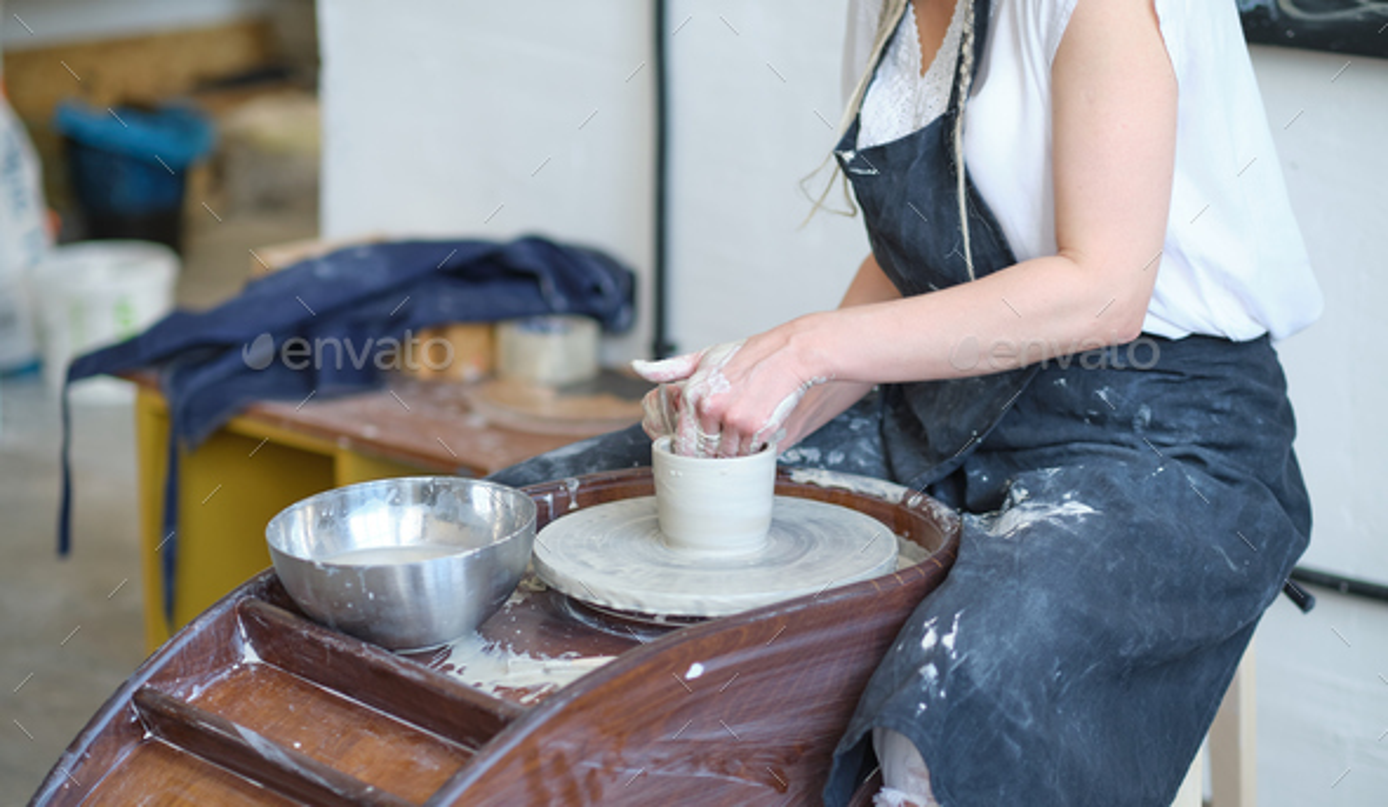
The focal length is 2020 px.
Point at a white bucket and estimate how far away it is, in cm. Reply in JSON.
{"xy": [99, 304], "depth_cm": 385.2}
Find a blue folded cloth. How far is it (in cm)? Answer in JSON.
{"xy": [347, 325], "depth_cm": 264.4}
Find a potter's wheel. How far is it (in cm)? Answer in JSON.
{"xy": [709, 582], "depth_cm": 167.3}
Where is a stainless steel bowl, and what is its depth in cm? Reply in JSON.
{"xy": [403, 556], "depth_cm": 171.7}
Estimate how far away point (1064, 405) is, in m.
1.854
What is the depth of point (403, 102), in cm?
297.5
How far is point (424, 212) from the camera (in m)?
3.002
